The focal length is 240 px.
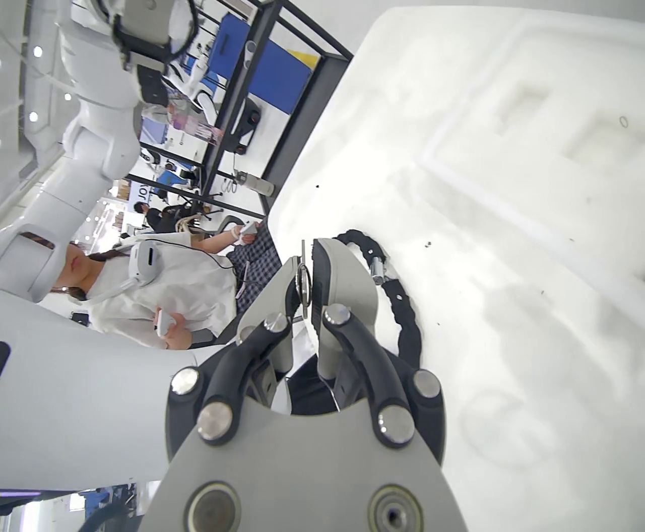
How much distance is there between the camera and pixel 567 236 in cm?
19.0

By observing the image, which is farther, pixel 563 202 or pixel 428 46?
pixel 428 46

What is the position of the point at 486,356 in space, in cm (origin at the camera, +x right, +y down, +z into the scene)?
(18.5, 10.8, 25.0)

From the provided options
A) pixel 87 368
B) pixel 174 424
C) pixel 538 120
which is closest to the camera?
pixel 174 424

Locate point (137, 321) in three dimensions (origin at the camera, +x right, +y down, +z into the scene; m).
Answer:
(-0.590, 0.214, 0.779)

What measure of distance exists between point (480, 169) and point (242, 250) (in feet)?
2.843

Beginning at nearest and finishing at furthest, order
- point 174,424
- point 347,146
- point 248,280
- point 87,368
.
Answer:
1. point 174,424
2. point 87,368
3. point 347,146
4. point 248,280

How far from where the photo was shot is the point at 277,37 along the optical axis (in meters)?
2.710

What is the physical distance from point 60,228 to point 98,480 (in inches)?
16.54

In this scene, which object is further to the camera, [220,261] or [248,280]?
[220,261]

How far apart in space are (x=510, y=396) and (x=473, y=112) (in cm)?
31.7

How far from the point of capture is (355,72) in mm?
533

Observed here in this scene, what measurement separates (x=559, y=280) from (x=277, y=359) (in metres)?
0.280

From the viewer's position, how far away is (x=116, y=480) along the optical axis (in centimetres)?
30.6

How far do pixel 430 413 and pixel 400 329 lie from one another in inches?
11.64

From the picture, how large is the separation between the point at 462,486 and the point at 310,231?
1.572ft

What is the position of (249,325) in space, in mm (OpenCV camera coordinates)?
(-24, 25, 88)

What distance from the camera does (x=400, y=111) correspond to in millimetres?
403

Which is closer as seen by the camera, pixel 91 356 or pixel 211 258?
pixel 91 356

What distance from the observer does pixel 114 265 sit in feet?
2.611

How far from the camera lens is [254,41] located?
0.845 metres

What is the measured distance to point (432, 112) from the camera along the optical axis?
0.352m

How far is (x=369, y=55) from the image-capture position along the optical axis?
50.1 cm
